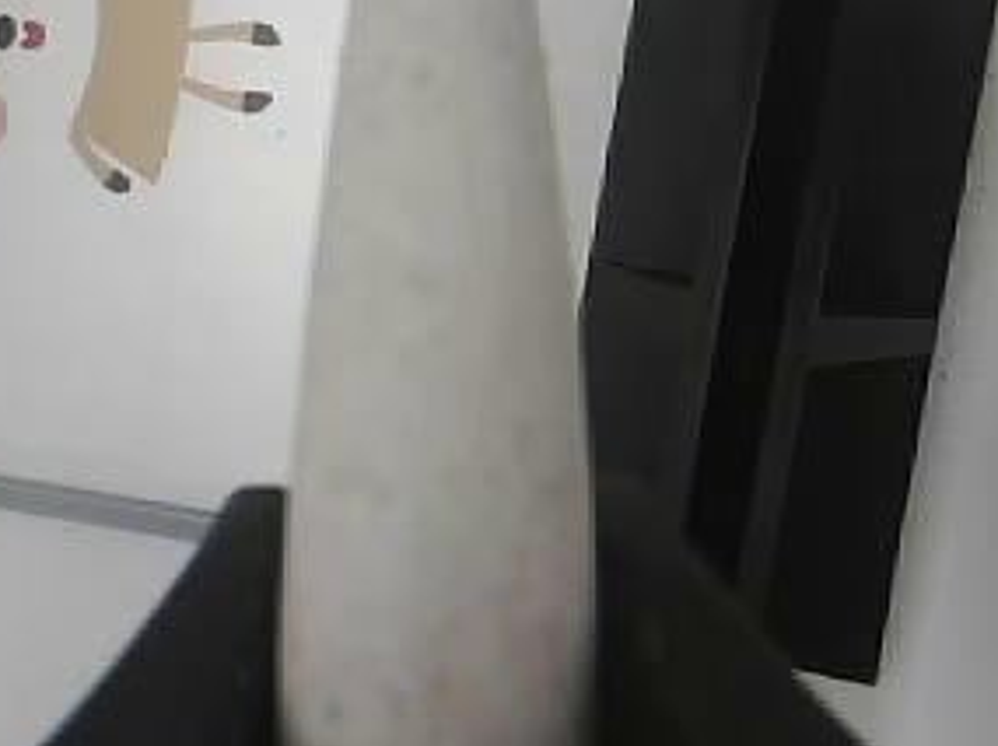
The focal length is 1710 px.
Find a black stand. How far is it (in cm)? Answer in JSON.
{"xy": [800, 82], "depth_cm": 26.9}
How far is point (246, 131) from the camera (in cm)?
40.3
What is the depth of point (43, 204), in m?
0.413
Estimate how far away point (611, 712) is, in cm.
9.3
